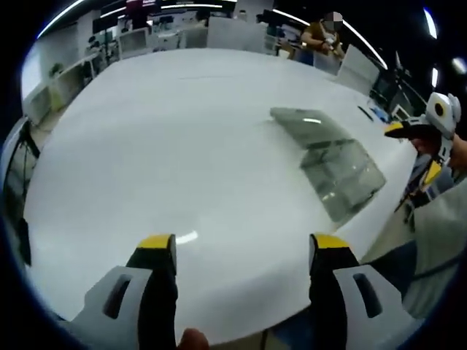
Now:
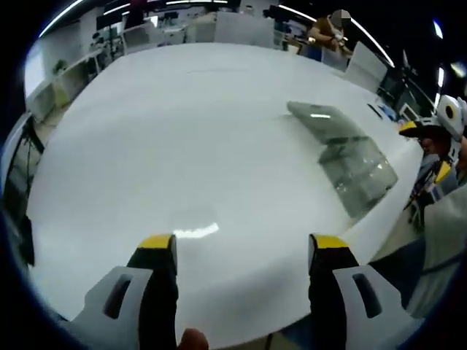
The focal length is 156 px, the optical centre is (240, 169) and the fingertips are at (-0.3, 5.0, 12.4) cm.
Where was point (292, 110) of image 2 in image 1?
[274, 116]
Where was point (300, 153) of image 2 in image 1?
[283, 158]
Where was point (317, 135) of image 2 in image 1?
[299, 140]
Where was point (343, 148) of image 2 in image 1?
[326, 152]
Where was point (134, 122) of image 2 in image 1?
[128, 128]
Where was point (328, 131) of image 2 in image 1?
[311, 136]
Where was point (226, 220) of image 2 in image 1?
[218, 225]
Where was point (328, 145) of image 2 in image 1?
[309, 150]
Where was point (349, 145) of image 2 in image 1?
[332, 149]
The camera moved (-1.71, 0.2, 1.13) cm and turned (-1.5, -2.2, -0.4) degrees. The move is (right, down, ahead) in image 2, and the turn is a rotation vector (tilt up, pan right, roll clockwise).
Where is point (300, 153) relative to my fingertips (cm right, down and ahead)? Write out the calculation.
Same point in image 1: (283, 158)
Lens distortion: too large to triangulate
Depth ≈ 24.0 cm
Right of the camera ≈ 9.9 cm
Down from the camera ≈ -2.7 cm
From the fingertips = (right, down, depth) − fingertips = (9.9, -2.7, 24.0) − (-0.3, 5.0, 12.4) = (10.2, -7.7, 11.6) cm
If I closed now, would that point be between the fingertips? no
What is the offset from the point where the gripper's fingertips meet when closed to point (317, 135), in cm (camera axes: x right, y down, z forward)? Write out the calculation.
Same point in image 1: (299, 140)
Lens distortion: too large to triangulate
Depth ≈ 22.3 cm
Right of the camera ≈ 12.4 cm
Down from the camera ≈ -5.6 cm
From the fingertips = (right, down, depth) − fingertips = (12.4, -5.6, 22.3) − (-0.3, 5.0, 12.4) = (12.7, -10.6, 9.9) cm
If I closed now, would that point be between the fingertips? no
